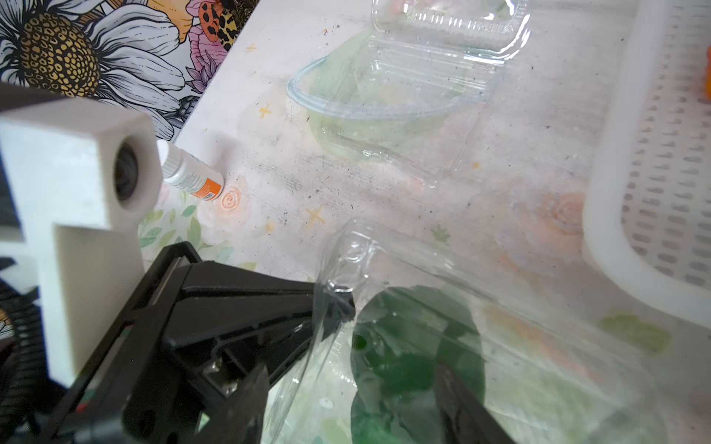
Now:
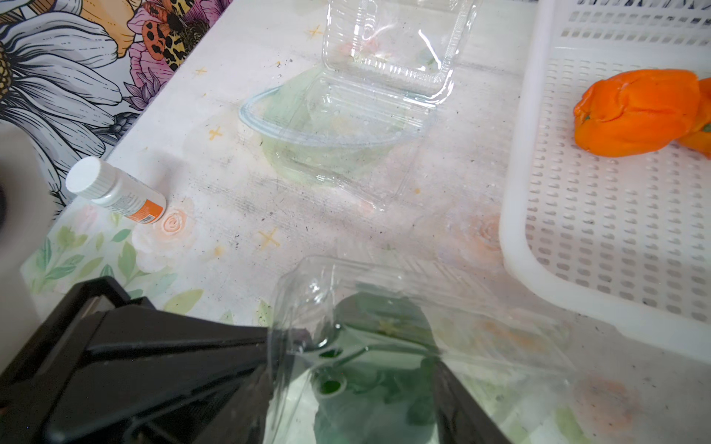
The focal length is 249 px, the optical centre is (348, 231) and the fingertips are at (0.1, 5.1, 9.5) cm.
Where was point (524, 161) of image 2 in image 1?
[628, 122]
